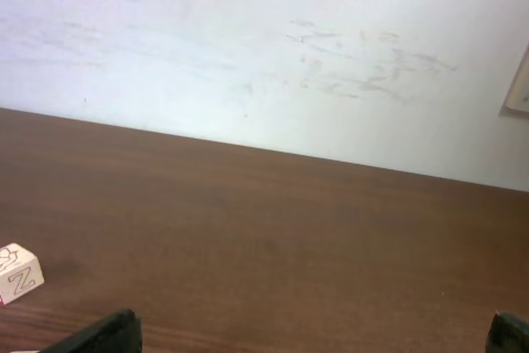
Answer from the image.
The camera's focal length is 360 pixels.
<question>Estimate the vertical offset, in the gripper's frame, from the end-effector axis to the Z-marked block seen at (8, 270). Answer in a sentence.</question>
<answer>In the gripper's frame, the vertical correction needed to align with the Z-marked block seen at (8, 270) is 3.6 inches down.</answer>
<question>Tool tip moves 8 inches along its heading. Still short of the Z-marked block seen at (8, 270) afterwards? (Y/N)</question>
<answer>N.</answer>
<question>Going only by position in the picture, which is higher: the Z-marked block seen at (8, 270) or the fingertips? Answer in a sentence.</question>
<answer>In the picture, the Z-marked block seen at (8, 270) appears higher than the fingertips.</answer>
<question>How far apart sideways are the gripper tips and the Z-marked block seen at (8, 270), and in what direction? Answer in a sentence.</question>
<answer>To be in line with the Z-marked block seen at (8, 270), the fingertips should slide 9.1 inches left.</answer>
